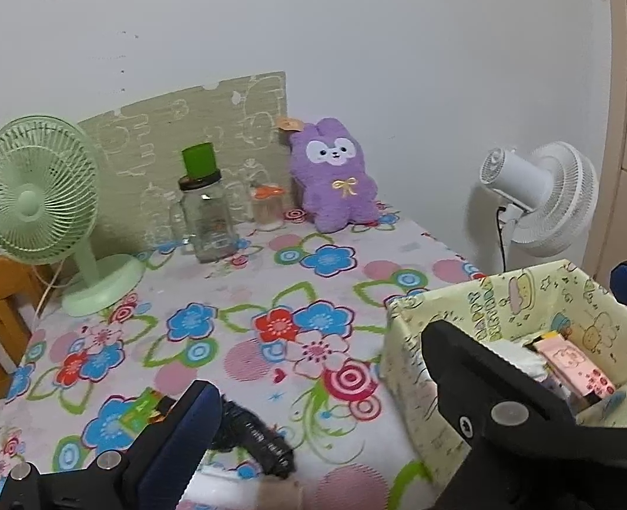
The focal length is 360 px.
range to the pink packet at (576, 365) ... 9.6 inches
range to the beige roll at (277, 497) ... 8.8 inches
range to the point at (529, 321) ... 12.0 inches
